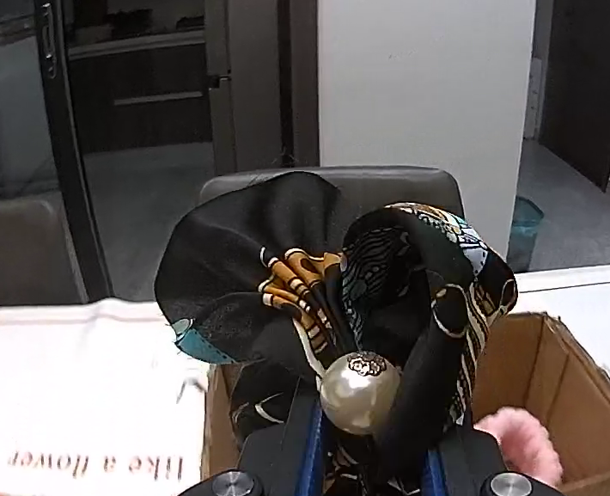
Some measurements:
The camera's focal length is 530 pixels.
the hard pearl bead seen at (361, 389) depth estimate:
93 millimeters
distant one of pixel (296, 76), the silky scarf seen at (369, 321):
Pixel (296, 76)
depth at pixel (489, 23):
1254 millimeters
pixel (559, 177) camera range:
2862 millimeters
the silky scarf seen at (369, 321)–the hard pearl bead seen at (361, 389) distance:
17 millimeters
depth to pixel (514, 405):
374 millimeters
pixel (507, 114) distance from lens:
1381 millimeters
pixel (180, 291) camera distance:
130 millimeters
